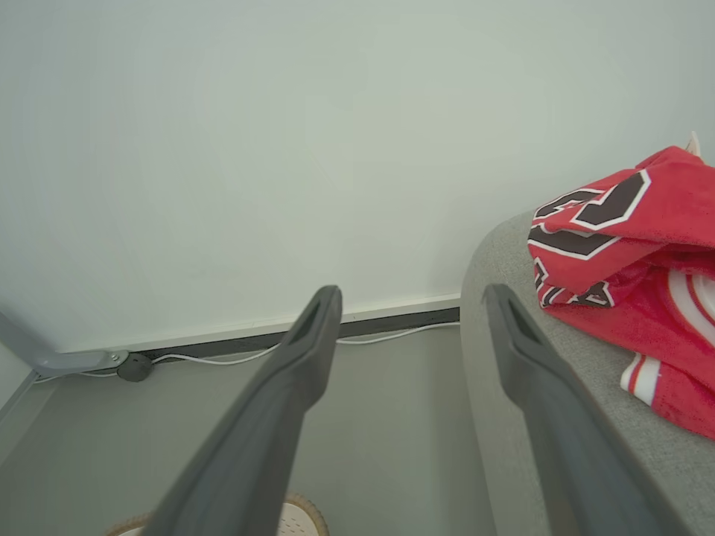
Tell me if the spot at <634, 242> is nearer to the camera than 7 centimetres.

no

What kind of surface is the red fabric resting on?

It is resting on a grey, textured surface with a rounded corner.

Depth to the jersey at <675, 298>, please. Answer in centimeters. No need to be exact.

18

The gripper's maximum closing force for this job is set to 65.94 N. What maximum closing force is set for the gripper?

The maximum closing force is set to 65.94 N.

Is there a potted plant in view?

No, there is no potted plant in view.

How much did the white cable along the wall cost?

Can't tell from the photo.

